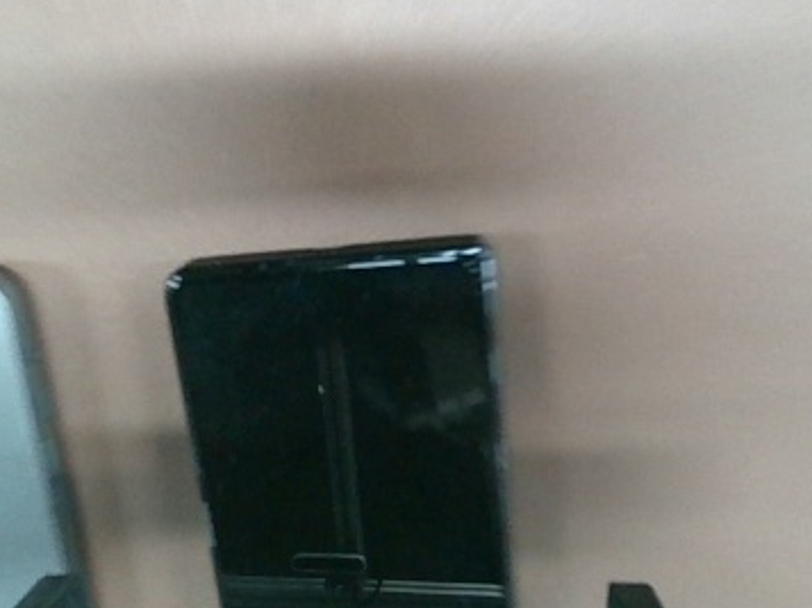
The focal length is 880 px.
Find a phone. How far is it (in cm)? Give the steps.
Position in the image: (342, 381)
Edge pixels: (213, 546), (506, 529)
Size in pixels = sqrt((506 - 213)**2 + (546 - 529)**2) = 293 px
True size ~ 6.5 cm
Distance = focal length * true size / size in pixels = 880 * 6.5 / 293 = 19.5 cm
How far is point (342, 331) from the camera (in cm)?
17.7
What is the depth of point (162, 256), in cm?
19.3
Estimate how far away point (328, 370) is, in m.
0.180
